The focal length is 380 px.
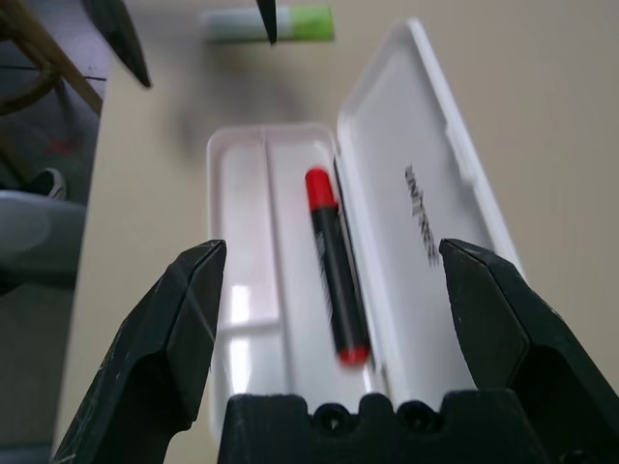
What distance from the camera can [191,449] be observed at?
0.18 metres

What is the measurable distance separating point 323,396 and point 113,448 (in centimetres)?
14.0

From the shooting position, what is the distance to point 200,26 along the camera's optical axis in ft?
1.04

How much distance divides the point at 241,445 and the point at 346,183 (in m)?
0.20

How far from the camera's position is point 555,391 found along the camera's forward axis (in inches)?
2.94

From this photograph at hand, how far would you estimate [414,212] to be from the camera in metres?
0.19

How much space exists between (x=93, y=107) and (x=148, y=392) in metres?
1.15

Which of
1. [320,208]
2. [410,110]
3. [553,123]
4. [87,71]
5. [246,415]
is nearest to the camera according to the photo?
[246,415]

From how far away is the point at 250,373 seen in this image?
0.638 ft

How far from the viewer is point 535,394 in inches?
3.14

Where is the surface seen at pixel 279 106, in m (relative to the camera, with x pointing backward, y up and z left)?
(-0.283, 0.092, 0.018)

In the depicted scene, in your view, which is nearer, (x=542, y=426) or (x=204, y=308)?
(x=542, y=426)

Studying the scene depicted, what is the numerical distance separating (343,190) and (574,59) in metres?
0.26

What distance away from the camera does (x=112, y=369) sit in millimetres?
72

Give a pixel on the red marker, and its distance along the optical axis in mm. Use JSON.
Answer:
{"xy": [335, 261], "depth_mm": 214}

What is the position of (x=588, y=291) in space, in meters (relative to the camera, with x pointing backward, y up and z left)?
(-0.229, -0.037, -0.174)

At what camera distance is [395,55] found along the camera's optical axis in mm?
208
